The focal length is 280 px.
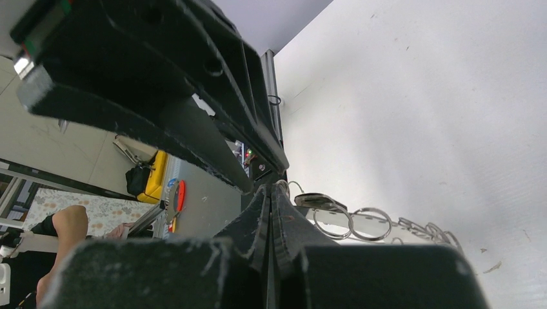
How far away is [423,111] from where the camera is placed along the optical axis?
368 mm

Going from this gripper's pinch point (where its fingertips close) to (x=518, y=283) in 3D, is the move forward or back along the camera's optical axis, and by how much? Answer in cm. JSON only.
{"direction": "forward", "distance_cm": 8.9}

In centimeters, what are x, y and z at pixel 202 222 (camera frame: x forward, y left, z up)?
(69.1, 17.6, -16.3)

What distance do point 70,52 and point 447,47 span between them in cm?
43.2

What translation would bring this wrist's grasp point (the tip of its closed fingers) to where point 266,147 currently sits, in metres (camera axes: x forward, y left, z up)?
(0.010, 0.003, 0.023)

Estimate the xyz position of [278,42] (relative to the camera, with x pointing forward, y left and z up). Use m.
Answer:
(0.774, -0.013, 0.319)

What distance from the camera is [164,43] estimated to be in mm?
104

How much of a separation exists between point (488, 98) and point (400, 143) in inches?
4.23

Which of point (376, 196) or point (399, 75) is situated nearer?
point (376, 196)

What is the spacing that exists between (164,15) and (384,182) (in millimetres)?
339

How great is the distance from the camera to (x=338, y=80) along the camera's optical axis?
20.45 inches

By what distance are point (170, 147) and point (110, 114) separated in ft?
0.110

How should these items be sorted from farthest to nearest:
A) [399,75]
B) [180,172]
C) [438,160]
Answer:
1. [180,172]
2. [399,75]
3. [438,160]

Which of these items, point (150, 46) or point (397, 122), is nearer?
point (150, 46)

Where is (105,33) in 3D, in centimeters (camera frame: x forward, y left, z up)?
(9.9, 6.1, 4.4)

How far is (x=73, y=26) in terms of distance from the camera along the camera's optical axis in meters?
0.097

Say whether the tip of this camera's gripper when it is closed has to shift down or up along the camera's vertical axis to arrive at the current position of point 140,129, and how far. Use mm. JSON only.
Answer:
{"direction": "up", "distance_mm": 31}

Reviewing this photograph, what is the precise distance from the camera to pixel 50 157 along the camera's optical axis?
2.430 metres

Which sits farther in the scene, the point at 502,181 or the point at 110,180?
the point at 110,180

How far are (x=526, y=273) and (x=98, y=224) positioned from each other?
280.1cm

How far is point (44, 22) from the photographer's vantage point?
98mm

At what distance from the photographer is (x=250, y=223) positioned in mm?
90

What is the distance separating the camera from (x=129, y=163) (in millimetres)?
2845

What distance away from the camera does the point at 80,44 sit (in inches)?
3.97

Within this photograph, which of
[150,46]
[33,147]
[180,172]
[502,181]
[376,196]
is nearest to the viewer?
[150,46]

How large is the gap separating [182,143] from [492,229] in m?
0.295

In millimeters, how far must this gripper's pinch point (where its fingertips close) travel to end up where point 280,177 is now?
380
